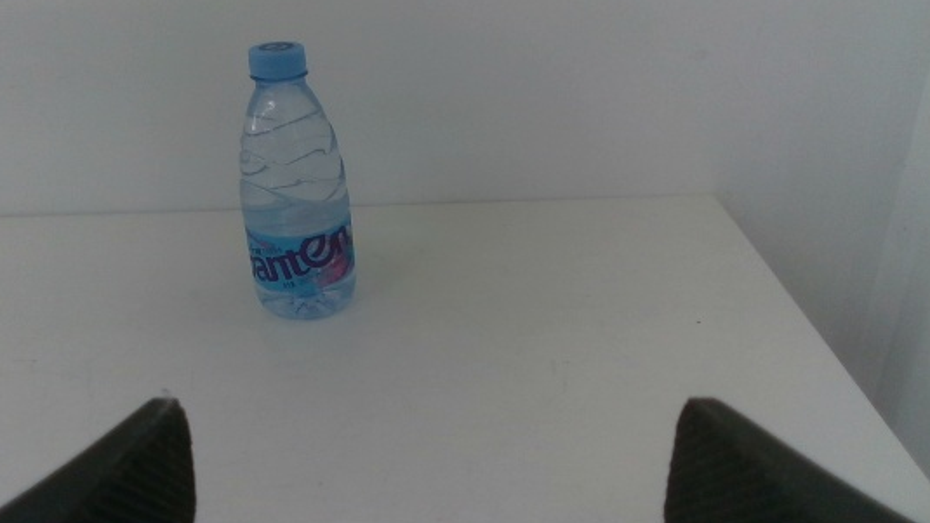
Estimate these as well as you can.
how far the bottle located at (294, 197) from gripper fingers
Report lengths in cm.
35.2cm.
